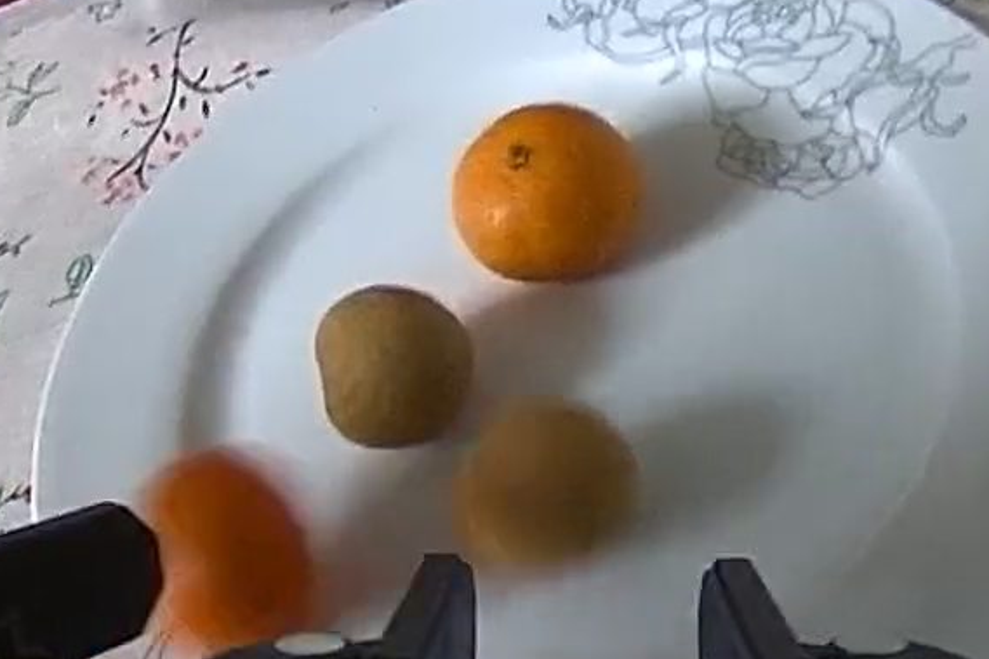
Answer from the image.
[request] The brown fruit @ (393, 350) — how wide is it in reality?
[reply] 2.7 cm
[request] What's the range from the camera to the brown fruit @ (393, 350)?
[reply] 22.0 cm
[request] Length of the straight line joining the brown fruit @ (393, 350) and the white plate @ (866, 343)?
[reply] 8.1 cm
